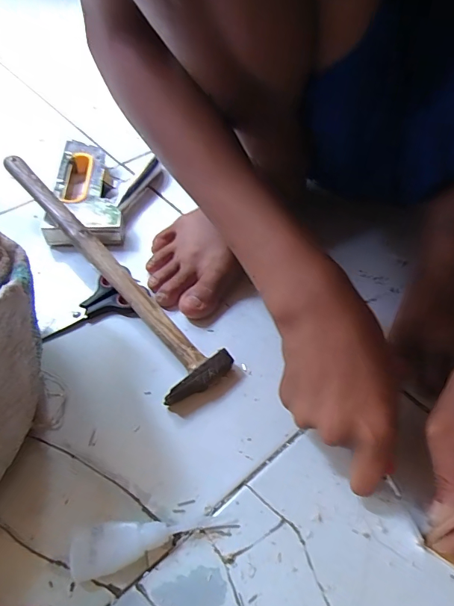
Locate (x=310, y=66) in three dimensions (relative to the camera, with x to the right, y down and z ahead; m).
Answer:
(0.054, -0.152, 0.286)

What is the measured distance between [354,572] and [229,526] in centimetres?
8.7

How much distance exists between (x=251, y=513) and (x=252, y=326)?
6.58 inches

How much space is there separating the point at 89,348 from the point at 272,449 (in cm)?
18.1

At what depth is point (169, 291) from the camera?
1.324ft

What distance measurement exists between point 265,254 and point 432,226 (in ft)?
0.645

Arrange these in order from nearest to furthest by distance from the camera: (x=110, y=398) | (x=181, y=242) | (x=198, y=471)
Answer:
(x=198, y=471)
(x=110, y=398)
(x=181, y=242)

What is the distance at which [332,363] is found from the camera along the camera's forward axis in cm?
27.3

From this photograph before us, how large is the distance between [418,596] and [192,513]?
15.5cm

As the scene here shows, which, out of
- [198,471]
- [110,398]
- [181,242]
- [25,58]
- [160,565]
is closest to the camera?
[160,565]

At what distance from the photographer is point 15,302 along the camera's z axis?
0.249 meters

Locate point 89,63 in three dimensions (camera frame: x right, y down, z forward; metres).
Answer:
(-0.466, -0.808, 1.482)

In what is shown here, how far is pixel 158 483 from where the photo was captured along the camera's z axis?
0.297 metres

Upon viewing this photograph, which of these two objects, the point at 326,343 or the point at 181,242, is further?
the point at 181,242

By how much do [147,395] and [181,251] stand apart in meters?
0.153

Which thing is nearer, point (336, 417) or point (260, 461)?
point (336, 417)

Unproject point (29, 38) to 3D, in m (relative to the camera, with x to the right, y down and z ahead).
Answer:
(-0.580, -0.770, 1.284)

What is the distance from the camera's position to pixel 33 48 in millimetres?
1288

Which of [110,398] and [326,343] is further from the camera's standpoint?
[110,398]

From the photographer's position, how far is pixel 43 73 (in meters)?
1.309

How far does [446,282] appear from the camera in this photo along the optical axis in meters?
0.378

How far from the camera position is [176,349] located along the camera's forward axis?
354 millimetres

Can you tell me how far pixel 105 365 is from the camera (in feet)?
1.194
